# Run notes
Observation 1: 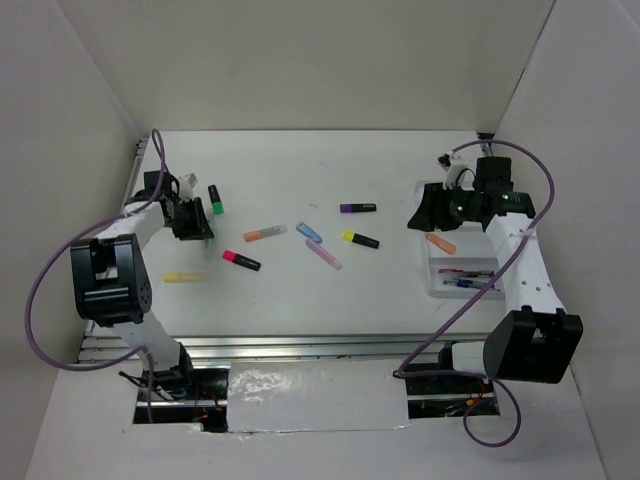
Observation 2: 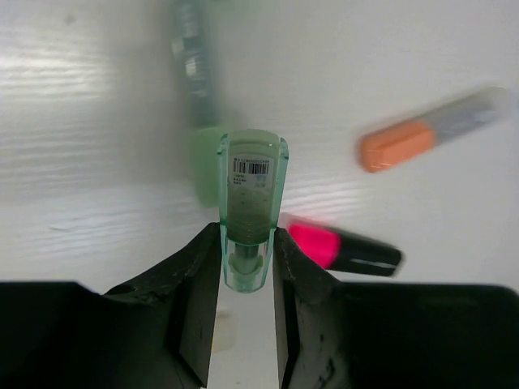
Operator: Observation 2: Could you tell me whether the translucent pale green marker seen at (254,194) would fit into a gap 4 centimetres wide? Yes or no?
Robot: Yes
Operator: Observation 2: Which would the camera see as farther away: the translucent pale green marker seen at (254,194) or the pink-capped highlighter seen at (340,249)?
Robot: pink-capped highlighter
